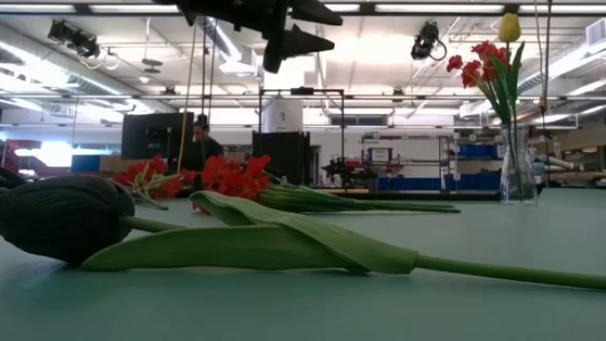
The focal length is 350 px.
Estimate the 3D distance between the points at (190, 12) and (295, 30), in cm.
15.2
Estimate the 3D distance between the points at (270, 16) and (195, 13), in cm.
11.4
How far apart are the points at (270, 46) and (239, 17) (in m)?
0.075
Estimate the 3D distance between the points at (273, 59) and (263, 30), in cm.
5.2
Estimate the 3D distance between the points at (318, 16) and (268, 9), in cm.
6.8
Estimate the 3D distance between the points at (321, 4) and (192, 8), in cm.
17.6
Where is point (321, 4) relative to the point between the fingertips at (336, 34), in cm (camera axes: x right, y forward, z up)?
-2.2, -3.2, 3.0
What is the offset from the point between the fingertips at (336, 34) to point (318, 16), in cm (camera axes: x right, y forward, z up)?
-2.6, -4.3, 1.0
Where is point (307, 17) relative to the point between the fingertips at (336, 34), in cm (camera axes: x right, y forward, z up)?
-4.1, -4.4, 0.8
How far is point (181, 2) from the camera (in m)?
0.476
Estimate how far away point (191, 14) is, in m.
0.486
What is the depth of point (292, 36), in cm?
53.8
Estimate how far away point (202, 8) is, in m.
0.485
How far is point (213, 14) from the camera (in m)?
0.493
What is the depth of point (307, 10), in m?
0.468
